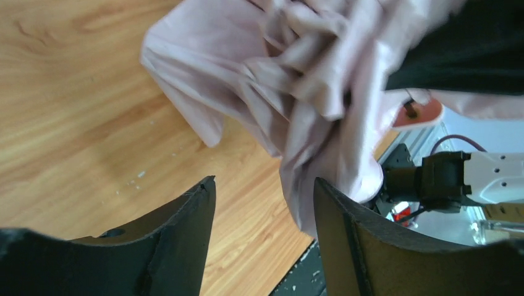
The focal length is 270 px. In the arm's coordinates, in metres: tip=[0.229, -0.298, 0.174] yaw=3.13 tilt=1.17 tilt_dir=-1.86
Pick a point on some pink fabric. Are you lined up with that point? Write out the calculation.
Pink fabric: pixel (270, 69)
Spot straight below the gripper: (178, 190)
Error right in the picture ≈ -0.016 m (as if seen from straight overhead; perspective puts the point's pixel right of the landing spot)
Error up in the picture ≈ 0.052 m
Picture right, in the arm's axes = (cos(yaw), sin(yaw)) = (cos(3.13), sin(3.13)) = (-1.000, 0.012)
Picture up, in the arm's axes = (-sin(yaw), cos(yaw)) = (-0.012, -1.000)
Move = error right × picture right + error up × picture up = -0.016 × (-1.000, 0.012) + 0.052 × (-0.012, -1.000) = (0.015, -0.052) m
Target = tip + move = (0.229, -0.298) + (0.015, -0.052) = (0.244, -0.350) m
Distance to move = √(0.015² + (-0.052)²) = 0.054 m
Lined up (within 0.02 m)? 0.054 ≥ 0.02, so no
